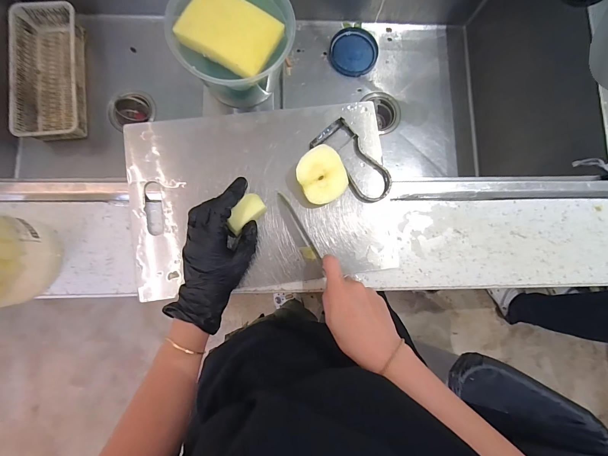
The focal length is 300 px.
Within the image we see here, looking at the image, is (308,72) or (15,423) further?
(15,423)

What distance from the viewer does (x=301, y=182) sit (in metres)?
0.372

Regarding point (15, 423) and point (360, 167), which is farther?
point (15, 423)

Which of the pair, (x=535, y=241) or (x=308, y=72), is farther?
(x=308, y=72)

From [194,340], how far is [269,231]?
153 mm

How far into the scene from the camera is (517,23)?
0.610 m

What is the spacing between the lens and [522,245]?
412 mm

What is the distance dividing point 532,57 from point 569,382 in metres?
1.191

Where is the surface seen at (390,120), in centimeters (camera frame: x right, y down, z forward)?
(21.4, -26.6, 74.5)

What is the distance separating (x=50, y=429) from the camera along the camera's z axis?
104.3cm

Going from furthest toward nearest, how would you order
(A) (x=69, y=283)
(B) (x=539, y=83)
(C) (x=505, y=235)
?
1. (B) (x=539, y=83)
2. (C) (x=505, y=235)
3. (A) (x=69, y=283)

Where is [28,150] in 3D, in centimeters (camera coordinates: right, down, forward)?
(-61.1, -17.1, 66.7)

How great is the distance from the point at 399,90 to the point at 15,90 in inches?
33.21

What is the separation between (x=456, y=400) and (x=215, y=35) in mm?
463

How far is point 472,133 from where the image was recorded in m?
0.726

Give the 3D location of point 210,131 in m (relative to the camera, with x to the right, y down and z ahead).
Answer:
(-0.122, -0.126, 0.394)

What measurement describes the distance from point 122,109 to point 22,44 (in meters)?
0.239

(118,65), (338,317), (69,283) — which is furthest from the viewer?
(118,65)

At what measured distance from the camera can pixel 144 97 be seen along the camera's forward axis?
0.702 meters

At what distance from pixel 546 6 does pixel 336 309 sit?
26.61 inches

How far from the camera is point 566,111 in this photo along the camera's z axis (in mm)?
522

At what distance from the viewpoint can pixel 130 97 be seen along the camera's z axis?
697 millimetres

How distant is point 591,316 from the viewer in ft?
2.898
